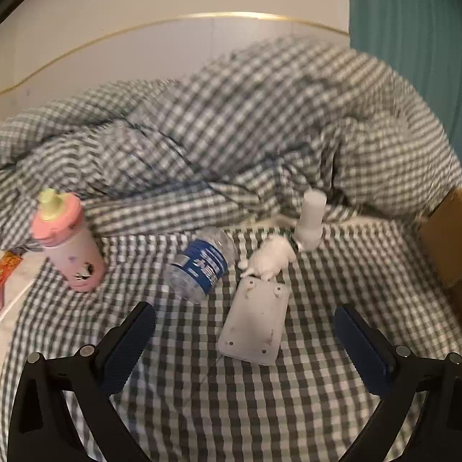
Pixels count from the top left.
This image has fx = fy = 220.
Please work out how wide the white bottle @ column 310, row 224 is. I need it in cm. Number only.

3.4

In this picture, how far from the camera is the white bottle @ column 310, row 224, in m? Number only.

0.303

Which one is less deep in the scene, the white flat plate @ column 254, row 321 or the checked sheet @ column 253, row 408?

checked sheet

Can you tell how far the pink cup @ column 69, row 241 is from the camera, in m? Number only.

0.217

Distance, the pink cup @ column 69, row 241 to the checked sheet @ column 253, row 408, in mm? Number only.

291

